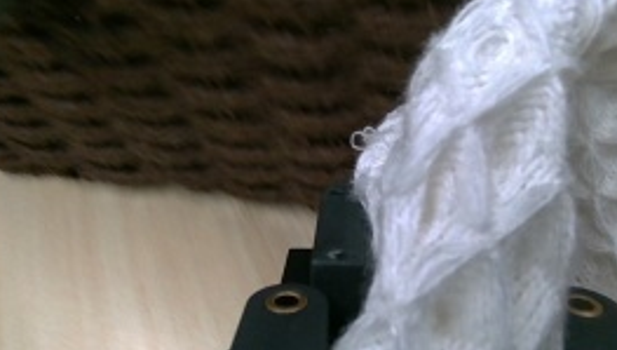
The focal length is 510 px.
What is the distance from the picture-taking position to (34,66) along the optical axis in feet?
0.488

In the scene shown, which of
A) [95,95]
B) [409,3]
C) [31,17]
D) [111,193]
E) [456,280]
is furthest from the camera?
[111,193]

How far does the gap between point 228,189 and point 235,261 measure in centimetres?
2.5

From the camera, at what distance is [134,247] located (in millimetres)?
184

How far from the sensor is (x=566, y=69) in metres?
0.062

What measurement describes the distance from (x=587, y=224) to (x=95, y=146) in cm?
15.0

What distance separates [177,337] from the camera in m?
0.162

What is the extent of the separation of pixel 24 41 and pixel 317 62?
3.10 inches

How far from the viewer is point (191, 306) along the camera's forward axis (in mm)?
167

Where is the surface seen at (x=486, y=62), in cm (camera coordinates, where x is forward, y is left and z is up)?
(6.1, -2.2, 1.4)

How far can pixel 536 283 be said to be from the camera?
5.8 centimetres

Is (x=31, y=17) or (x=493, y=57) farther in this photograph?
(x=31, y=17)

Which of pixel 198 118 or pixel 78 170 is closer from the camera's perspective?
pixel 198 118

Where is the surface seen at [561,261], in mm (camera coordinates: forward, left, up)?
(59, -31, -11)

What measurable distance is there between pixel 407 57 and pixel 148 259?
0.381ft

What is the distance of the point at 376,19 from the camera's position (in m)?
0.107

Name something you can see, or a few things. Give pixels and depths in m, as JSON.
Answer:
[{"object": "basket wall", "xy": [209, 52], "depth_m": 0.124}, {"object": "cloth", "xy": [606, 113], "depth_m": 0.081}]

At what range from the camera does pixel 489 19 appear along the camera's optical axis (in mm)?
63
